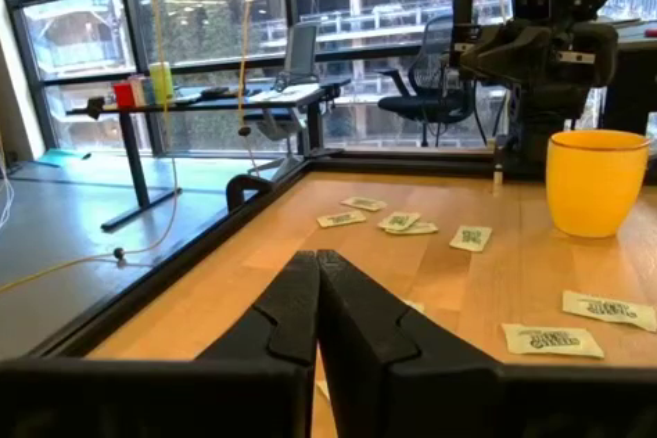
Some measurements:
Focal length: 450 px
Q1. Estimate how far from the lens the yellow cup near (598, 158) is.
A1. The depth of the yellow cup near (598, 158) is 0.45 m.

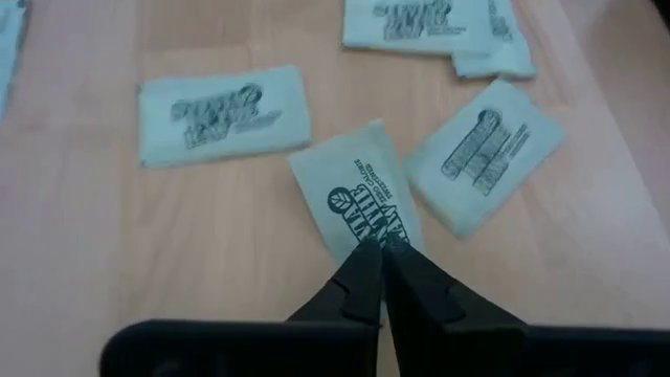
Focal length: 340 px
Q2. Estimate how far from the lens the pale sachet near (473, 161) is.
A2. The depth of the pale sachet near (473, 161) is 0.12 m.

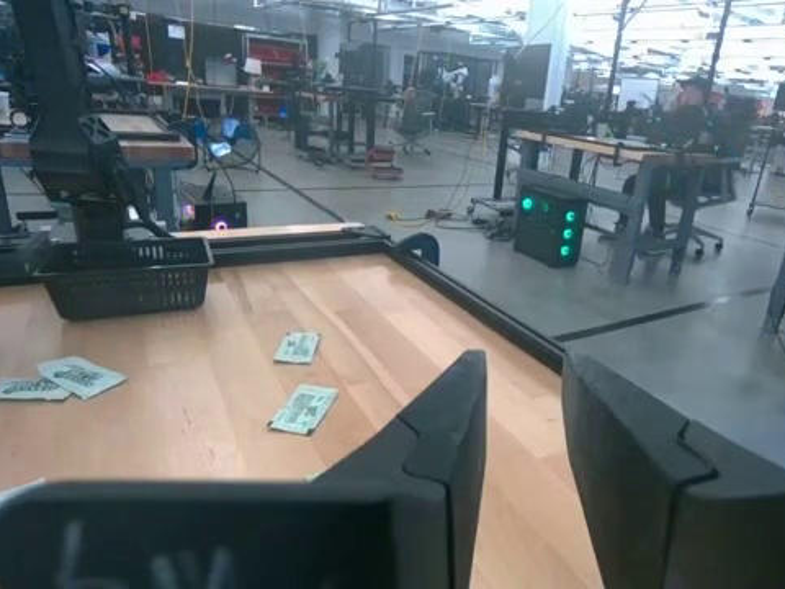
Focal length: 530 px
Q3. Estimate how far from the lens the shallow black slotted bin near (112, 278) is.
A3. The depth of the shallow black slotted bin near (112, 278) is 0.52 m.

